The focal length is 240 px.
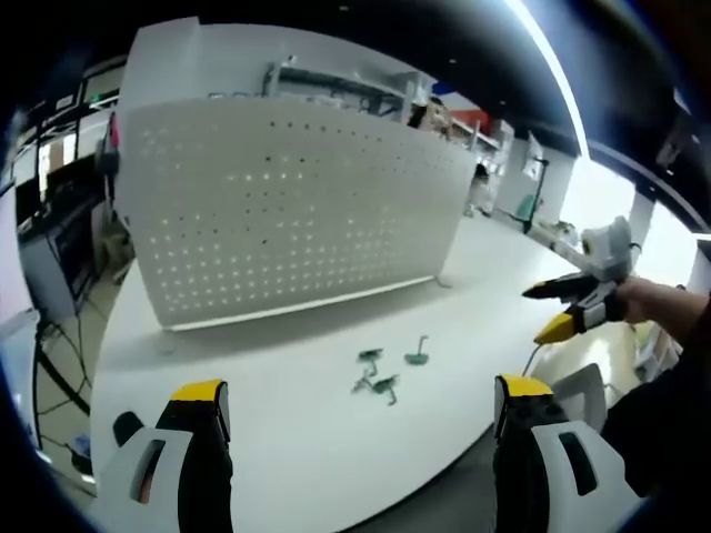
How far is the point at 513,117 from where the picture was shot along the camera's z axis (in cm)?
315.5

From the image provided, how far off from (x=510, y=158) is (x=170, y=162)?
5729 mm

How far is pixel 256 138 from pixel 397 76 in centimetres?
326.1

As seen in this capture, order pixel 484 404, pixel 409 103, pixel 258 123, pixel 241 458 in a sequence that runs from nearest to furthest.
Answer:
pixel 241 458, pixel 258 123, pixel 484 404, pixel 409 103

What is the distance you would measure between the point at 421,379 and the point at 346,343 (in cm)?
14.6

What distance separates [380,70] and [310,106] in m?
3.182

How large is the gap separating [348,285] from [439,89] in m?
4.006

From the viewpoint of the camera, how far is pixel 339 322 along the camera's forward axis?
0.447m

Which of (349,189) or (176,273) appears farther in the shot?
(349,189)

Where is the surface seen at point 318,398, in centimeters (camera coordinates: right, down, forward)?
(-5.8, 18.0, 29.9)

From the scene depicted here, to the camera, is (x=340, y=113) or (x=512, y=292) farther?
(x=512, y=292)

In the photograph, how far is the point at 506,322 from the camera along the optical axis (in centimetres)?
52.9

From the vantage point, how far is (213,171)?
25.2 cm

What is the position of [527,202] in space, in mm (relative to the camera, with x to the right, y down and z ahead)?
(1568, -643, 1726)

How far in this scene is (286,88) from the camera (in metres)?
1.935

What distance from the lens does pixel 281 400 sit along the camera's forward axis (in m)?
0.283

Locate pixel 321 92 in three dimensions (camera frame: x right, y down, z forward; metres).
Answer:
(-0.438, -2.107, 2.176)

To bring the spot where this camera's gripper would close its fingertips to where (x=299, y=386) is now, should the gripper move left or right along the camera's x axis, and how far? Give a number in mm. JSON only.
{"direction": "left", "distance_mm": 84}

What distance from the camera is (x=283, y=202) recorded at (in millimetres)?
333

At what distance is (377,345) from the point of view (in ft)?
1.347

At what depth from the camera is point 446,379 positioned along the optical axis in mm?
360

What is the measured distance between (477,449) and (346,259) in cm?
40.9

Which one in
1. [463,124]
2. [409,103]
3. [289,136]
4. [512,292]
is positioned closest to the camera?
[289,136]

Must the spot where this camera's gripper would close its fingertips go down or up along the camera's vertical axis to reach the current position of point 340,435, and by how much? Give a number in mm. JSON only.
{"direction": "down", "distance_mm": 163}

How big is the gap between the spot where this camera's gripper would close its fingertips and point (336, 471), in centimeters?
20.9

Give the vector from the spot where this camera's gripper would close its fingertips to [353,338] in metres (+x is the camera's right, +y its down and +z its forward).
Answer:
(-0.007, 0.070, 0.294)

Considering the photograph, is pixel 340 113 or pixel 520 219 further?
pixel 520 219
